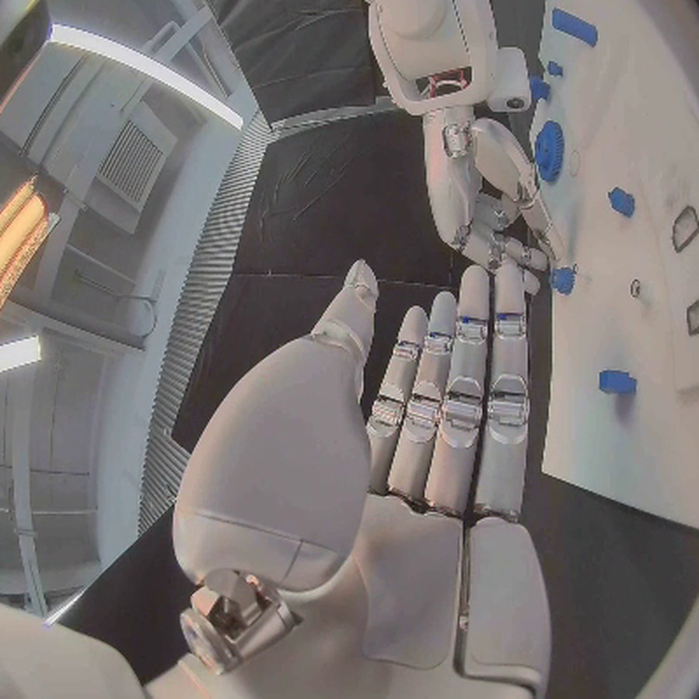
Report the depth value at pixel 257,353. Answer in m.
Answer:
Along the camera's viewing axis, pixel 257,353 is 0.906 meters out.
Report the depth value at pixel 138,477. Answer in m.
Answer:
Along the camera's viewing axis, pixel 138,477 is 1.170 meters out.
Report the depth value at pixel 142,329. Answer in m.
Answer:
Along the camera's viewing axis, pixel 142,329 is 1.365 meters out.
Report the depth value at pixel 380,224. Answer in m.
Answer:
Along the camera's viewing axis, pixel 380,224 is 0.822 meters out.
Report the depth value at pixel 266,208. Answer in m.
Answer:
Along the camera's viewing axis, pixel 266,208 is 1.061 meters out.
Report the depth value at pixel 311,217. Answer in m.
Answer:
Along the camera's viewing axis, pixel 311,217 is 0.939 meters out.
